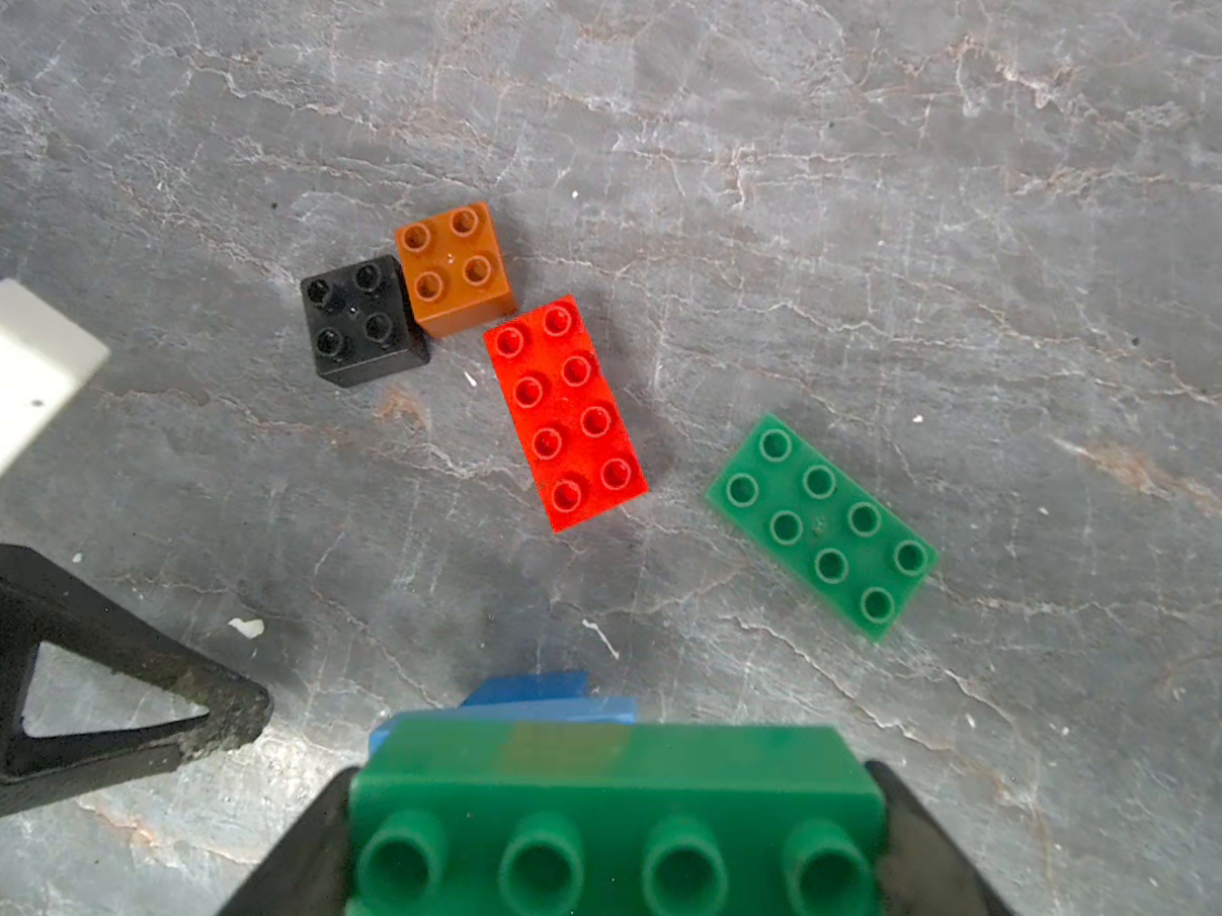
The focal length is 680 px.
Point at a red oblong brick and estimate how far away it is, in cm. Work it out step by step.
Position in the image: (565, 413)
Endpoints: (527, 312), (602, 512)
Size in pixels = sqrt((602 - 527)**2 + (512 - 312)**2) = 214 px
Physical size ~ 6.3 cm
Distance from the camera = focal length * physical size / size in pixels = 680 * 6.3 / 214 = 20.0 cm
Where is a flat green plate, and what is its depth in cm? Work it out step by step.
Position in the image: (820, 527)
Endpoints: (734, 454), (909, 600)
Size in pixels = sqrt((909 - 734)**2 + (600 - 454)**2) = 228 px
Physical size ~ 6.4 cm
Distance from the camera = focal length * physical size / size in pixels = 680 * 6.4 / 228 = 19.1 cm
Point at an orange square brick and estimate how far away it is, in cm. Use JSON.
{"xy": [456, 267], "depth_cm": 22.0}
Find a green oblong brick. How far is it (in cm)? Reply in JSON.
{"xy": [616, 857], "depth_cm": 8.0}
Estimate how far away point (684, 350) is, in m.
0.232
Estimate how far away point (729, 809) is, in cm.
8.0
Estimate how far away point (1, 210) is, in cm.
25.2
